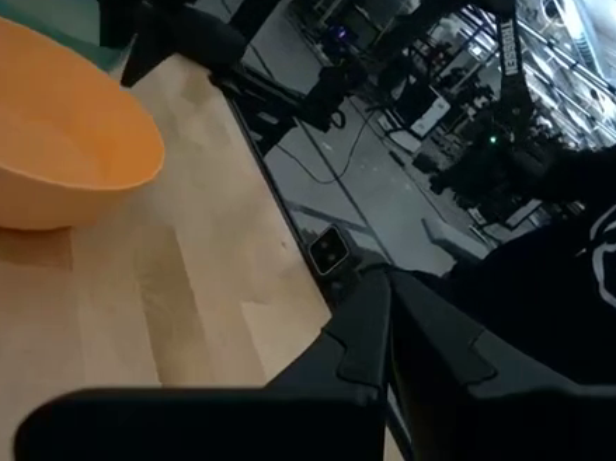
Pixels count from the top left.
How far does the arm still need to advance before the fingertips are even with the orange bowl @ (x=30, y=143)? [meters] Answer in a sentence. Projected onto the approach axis, the distance from the fingertips to the orange bowl @ (x=30, y=143) comes to 0.246m.
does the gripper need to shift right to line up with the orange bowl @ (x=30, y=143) No
